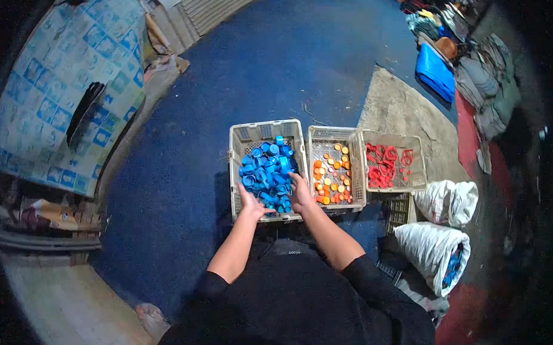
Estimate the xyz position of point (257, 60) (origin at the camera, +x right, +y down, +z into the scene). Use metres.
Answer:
(-0.191, -1.182, 1.677)

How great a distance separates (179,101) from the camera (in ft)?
5.152

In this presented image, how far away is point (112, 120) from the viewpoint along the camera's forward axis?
1.065m

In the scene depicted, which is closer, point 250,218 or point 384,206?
point 250,218

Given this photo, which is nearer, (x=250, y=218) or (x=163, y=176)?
(x=250, y=218)

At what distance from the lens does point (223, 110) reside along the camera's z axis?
1.576 metres

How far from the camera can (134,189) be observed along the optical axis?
138.3 cm

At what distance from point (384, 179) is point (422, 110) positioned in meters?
1.399

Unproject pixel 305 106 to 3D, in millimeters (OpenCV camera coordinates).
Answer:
(267, -609, 1604)

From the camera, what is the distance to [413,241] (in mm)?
835

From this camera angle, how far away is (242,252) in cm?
45.3

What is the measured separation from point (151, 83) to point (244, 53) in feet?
3.427

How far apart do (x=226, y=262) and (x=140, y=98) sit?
170.5 centimetres

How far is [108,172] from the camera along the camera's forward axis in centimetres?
126.6

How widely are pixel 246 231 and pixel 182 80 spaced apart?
1837 mm

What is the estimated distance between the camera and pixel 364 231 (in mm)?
1398

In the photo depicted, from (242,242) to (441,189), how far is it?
3.960 ft

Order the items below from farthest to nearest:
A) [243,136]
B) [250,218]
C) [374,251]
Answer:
1. [374,251]
2. [243,136]
3. [250,218]

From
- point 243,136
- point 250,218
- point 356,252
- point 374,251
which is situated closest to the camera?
point 356,252

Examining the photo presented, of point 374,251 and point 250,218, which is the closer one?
point 250,218

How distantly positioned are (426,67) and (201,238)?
3536 millimetres

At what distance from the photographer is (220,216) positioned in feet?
4.957

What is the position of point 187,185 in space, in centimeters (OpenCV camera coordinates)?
(-76.5, 11.5, 144.9)
